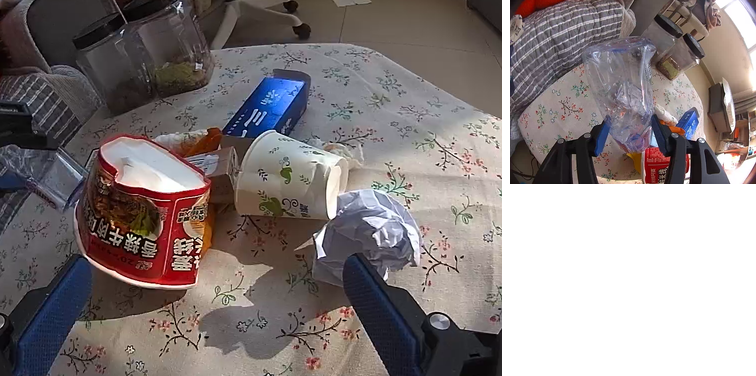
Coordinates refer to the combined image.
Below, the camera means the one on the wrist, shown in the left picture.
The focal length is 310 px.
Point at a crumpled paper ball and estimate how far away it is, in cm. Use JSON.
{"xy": [369, 230], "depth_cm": 15.2}
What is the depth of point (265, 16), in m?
1.05
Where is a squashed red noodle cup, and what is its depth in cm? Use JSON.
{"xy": [145, 215], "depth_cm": 20.9}
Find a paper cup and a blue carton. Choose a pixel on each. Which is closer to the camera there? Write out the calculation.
Paper cup: pixel (289, 181), depth: about 23.5 cm
Blue carton: pixel (272, 106), depth: about 31.8 cm
Comparison: 23.5 < 31.8
Closer to the camera: paper cup
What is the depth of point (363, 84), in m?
0.36
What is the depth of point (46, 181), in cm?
28.2
